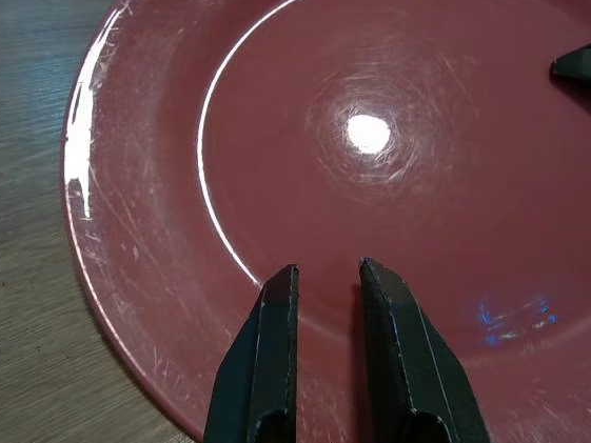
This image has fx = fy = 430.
how about the plate seen at <373, 129>, is it farther than 10 in from the camera
No.
How far does the spot at pixel <335, 17> lie from the point of view of this shot?
Approximately 5.9 in.
How far into the scene is the spot at pixel <333, 58>, counting from the camera?
Approximately 5.6 in.
